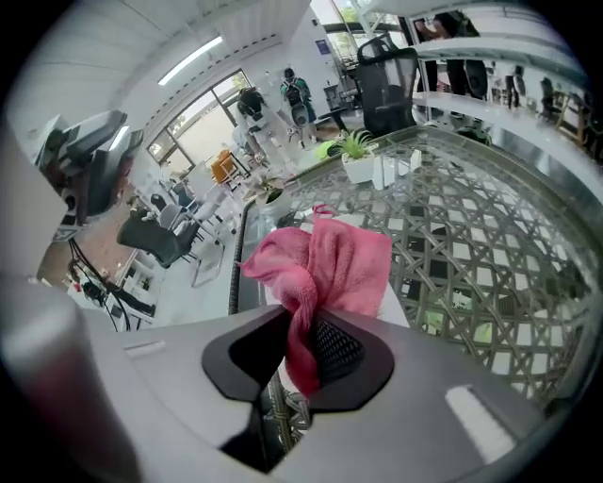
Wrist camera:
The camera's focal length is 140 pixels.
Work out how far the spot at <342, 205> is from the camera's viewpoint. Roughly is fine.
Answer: Looking through the camera, the spot at <342, 205> is about 24 centimeters away.
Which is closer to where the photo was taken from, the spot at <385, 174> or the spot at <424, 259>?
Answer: Between the spot at <385, 174> and the spot at <424, 259>, the one more in the foreground is the spot at <424, 259>.
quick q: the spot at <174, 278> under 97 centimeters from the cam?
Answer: No.
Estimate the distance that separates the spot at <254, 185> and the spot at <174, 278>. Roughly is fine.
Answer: As the crow flies, the spot at <254, 185> to the spot at <174, 278> is 262 centimeters.
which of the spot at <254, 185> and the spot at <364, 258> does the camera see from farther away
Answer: Of the spot at <254, 185> and the spot at <364, 258>, the one sitting further away is the spot at <254, 185>.
